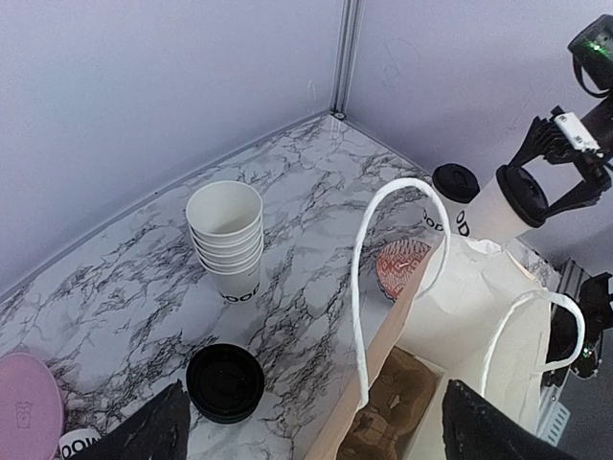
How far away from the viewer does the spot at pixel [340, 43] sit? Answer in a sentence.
The depth is 719 mm.

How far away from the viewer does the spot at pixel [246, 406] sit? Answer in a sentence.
The depth is 321 mm.

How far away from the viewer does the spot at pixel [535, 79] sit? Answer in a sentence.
The depth is 464 mm.

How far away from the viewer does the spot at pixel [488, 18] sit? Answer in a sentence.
The depth is 463 mm.

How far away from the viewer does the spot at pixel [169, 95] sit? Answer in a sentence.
The depth is 509 mm.

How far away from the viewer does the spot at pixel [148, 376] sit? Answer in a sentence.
The depth is 387 mm.

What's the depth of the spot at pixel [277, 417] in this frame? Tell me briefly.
Somewhere near 374 mm.

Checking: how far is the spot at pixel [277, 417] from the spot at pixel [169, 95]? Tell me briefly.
551 mm

